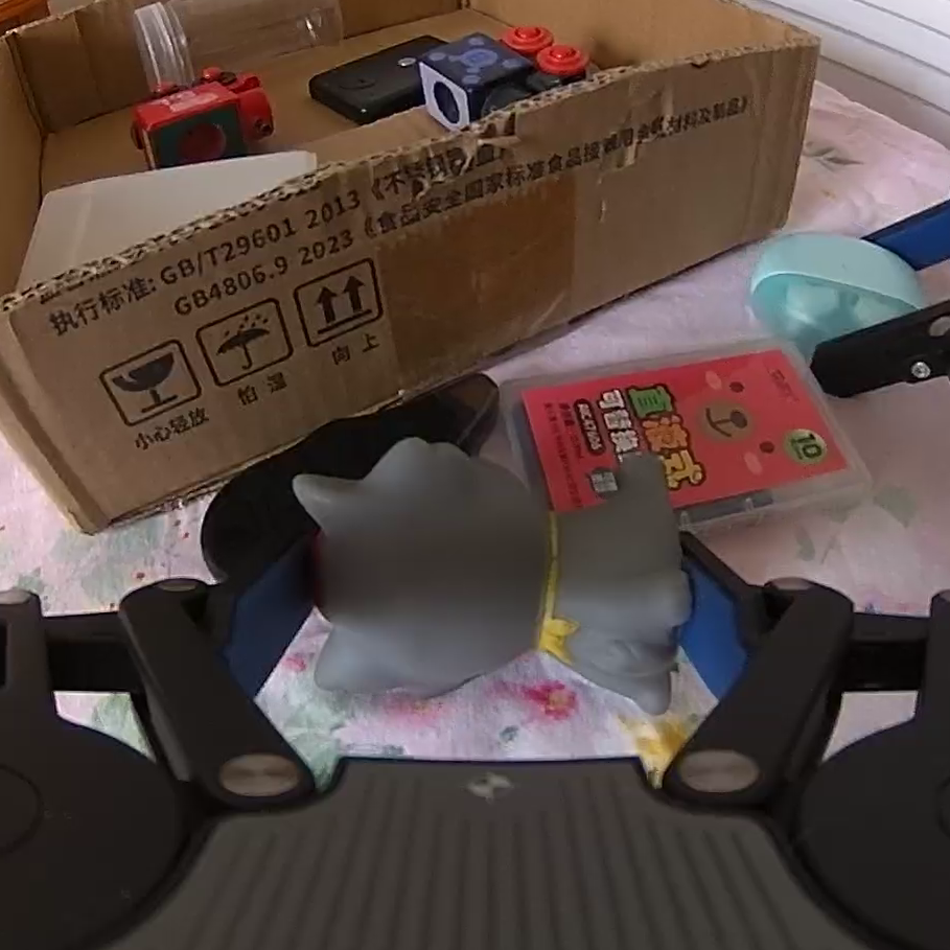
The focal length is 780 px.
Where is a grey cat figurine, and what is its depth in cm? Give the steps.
Pixel: (488, 570)
Opposite edges: (314, 562), (688, 587)
Apparent size = √((688 - 314)² + (587 - 562)²) = 375 px
True size ≈ 6.2 cm
Distance from the camera = focal length × true size / apparent size = 780 × 6.2 / 375 = 12.9 cm
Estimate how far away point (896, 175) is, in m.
0.287
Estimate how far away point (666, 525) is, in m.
0.132
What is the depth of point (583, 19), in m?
0.318
